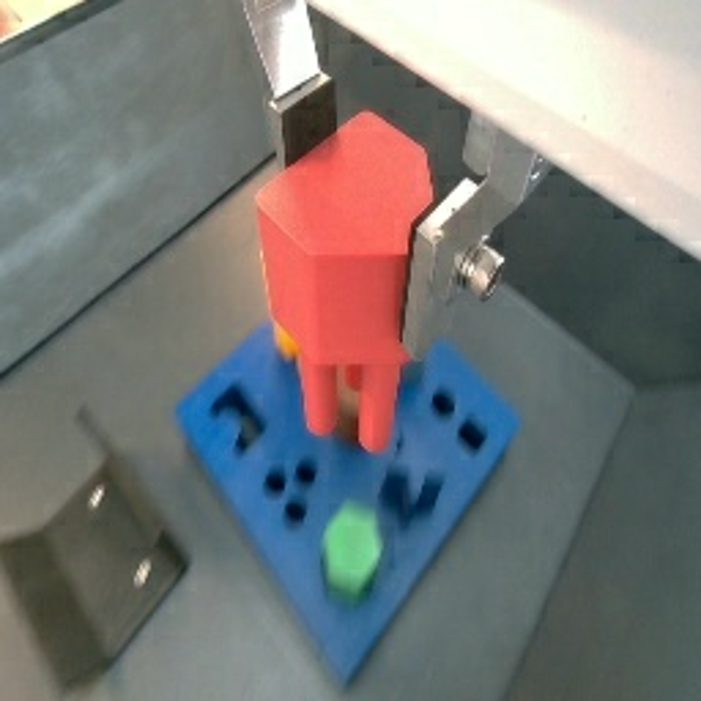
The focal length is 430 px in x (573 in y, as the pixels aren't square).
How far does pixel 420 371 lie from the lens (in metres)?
0.40

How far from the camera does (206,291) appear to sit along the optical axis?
1.692 feet

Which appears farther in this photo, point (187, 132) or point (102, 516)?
point (187, 132)

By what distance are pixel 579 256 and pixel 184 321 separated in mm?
436

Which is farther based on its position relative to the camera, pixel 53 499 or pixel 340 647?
pixel 53 499

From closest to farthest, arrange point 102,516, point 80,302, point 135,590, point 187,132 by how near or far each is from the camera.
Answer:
point 135,590
point 102,516
point 80,302
point 187,132

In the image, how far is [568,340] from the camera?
490 mm

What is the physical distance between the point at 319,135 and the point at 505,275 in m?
0.43

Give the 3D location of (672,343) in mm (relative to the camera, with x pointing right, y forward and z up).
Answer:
(324, 415, 5)

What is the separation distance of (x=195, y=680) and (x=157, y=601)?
0.06m

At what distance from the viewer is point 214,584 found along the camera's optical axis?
1.232 ft

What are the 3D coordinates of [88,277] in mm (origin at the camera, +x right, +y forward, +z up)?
(-298, 499, 64)

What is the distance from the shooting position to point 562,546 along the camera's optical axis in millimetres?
393

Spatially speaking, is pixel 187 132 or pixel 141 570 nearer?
pixel 141 570

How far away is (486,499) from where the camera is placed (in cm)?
41.1

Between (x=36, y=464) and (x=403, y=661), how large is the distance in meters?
0.38

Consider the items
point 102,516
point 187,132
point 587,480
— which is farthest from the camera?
point 187,132

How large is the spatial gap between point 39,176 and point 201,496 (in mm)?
330

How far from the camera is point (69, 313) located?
0.49 m

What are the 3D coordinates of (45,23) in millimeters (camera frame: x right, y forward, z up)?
(-330, 470, 272)

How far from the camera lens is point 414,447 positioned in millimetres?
325

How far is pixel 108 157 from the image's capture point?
508 millimetres

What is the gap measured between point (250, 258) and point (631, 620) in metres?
0.47
